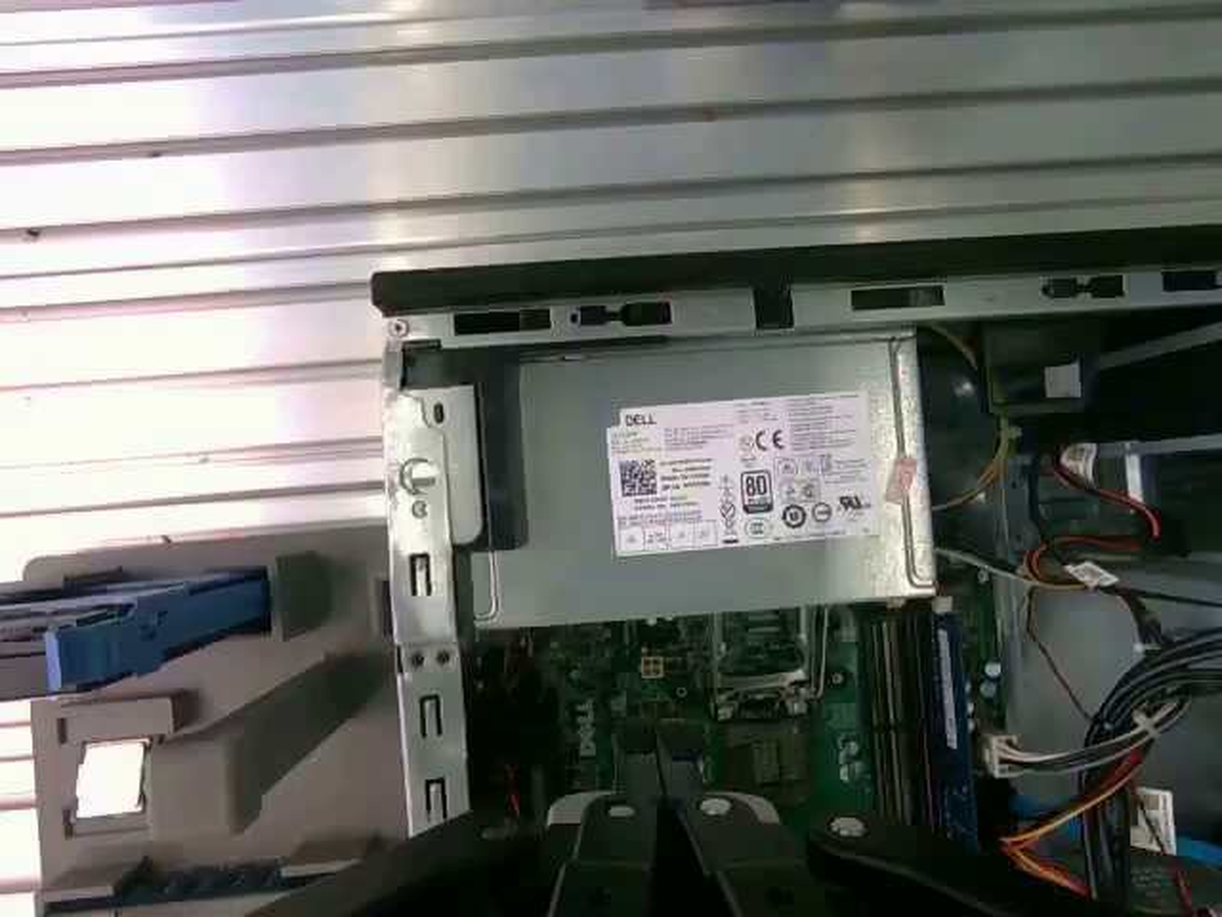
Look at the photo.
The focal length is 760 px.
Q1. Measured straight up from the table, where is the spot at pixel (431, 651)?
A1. It's 16.9 cm up.

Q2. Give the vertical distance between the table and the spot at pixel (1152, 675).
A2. It's 6.1 cm up.

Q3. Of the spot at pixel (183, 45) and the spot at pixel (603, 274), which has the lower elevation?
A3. It's the spot at pixel (183, 45).

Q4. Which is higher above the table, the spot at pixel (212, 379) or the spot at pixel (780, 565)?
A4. It's the spot at pixel (780, 565).

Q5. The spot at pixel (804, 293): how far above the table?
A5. Its height is 16.7 cm.

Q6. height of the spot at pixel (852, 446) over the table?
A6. Its height is 15.7 cm.

